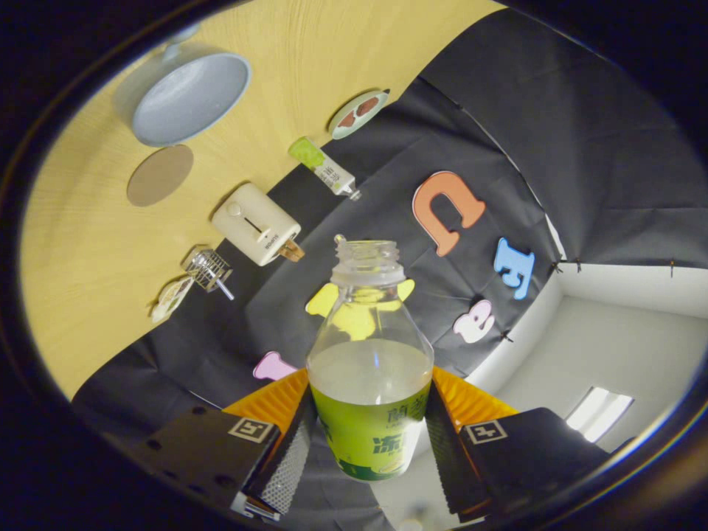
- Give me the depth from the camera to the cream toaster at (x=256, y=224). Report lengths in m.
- Maybe 0.462 metres.
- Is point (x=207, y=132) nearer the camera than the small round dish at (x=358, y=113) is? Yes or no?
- yes
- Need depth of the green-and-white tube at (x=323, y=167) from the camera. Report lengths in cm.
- It's roughly 51.7 centimetres from the lens.
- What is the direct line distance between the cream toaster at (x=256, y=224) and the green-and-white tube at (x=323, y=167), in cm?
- It comes to 21.9 centimetres.
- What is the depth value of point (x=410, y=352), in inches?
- Its depth is about 3.8 inches.
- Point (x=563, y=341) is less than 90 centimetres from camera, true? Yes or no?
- no
